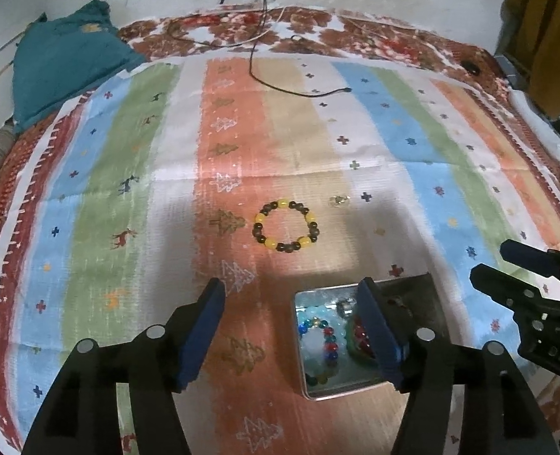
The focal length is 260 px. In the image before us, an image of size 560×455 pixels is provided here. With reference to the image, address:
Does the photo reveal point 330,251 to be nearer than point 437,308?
No

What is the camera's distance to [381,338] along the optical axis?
0.255ft

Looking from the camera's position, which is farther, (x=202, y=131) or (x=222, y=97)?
(x=222, y=97)

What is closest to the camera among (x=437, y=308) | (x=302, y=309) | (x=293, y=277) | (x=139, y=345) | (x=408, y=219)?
(x=139, y=345)

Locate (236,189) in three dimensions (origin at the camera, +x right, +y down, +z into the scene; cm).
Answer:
(-5.8, -5.0, 33.3)

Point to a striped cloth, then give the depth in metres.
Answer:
(168, 202), 0.311 metres

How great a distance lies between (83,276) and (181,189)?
6.95 inches

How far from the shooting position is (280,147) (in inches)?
15.07

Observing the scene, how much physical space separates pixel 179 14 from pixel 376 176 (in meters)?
0.903

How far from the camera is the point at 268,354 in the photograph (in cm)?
23.0

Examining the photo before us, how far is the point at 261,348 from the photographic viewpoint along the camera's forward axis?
0.232m

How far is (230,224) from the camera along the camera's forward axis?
0.302 m

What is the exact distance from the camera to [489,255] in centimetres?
30.7

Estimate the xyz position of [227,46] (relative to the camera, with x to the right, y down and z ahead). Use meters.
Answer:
(-0.152, -0.500, 0.580)

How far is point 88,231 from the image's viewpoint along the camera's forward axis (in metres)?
0.281

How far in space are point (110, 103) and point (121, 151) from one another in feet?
0.634

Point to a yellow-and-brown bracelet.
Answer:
(284,225)

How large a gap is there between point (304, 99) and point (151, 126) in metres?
0.292

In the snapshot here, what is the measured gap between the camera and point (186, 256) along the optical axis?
0.902 feet

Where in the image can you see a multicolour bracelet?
(328, 345)
